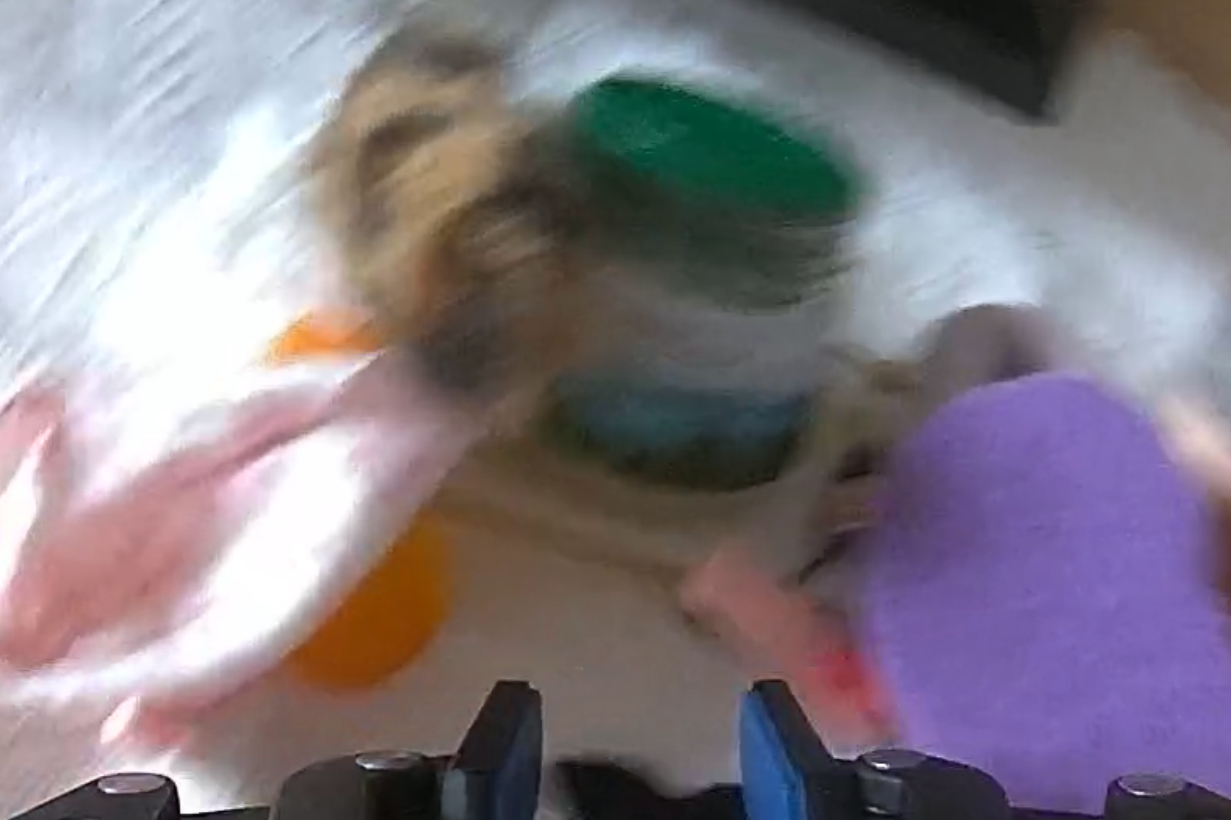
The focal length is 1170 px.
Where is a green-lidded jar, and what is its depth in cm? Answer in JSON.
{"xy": [722, 215], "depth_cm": 23.0}
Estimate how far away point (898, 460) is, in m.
0.21
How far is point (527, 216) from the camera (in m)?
0.17
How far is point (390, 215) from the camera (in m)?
0.17
